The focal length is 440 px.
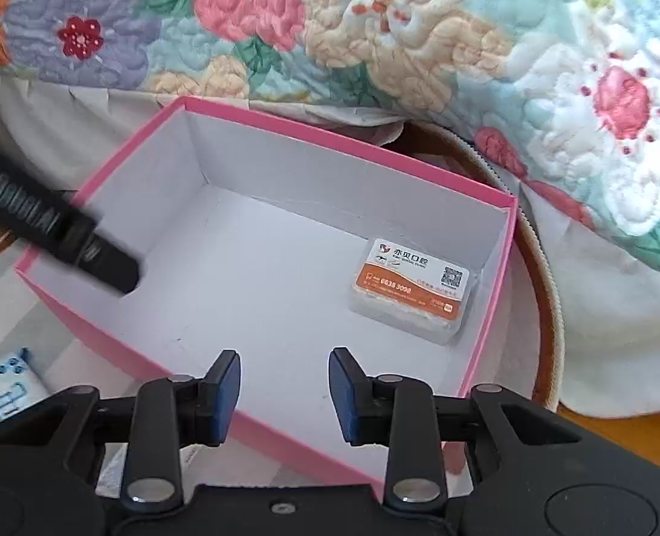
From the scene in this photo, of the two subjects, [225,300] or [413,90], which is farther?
[225,300]

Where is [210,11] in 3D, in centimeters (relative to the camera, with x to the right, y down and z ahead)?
(-10.2, -23.0, 34.5)

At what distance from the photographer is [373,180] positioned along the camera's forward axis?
0.34 m

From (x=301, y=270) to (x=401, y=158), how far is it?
5.10 inches

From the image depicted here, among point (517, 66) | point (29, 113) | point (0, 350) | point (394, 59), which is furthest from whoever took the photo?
point (29, 113)

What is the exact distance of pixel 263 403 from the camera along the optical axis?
0.32 m

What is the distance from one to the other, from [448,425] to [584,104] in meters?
0.21

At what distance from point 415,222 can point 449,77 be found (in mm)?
123

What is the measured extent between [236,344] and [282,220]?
0.13 metres

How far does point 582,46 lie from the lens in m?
0.20

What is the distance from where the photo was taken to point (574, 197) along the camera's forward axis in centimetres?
24.9

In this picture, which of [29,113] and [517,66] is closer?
[517,66]

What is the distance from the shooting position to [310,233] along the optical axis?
40.1cm

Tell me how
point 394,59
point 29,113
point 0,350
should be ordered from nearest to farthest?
point 394,59, point 0,350, point 29,113

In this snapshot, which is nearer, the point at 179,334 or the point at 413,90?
the point at 413,90

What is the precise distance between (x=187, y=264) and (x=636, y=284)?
357mm

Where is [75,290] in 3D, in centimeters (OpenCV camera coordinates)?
(-19.7, 1.9, 31.1)

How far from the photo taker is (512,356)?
33.5 cm

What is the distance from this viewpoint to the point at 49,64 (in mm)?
349

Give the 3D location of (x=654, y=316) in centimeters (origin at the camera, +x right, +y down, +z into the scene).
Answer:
(22.6, 3.4, 25.1)

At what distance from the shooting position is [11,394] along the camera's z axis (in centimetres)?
27.3

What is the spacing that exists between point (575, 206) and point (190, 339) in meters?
0.30

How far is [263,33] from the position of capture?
1.099ft
